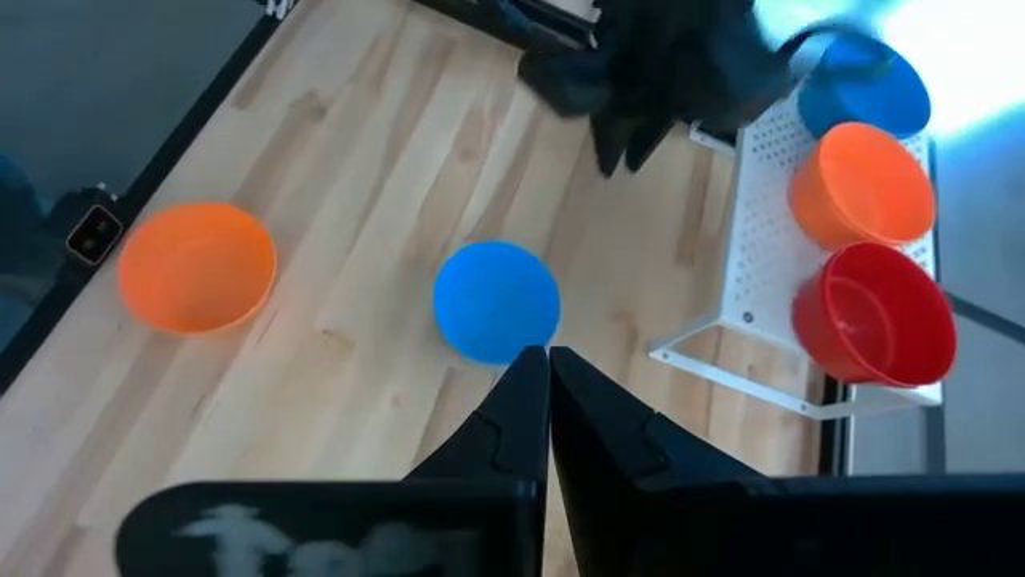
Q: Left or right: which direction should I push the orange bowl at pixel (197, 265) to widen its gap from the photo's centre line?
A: left
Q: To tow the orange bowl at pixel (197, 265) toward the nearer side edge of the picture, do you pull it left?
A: yes
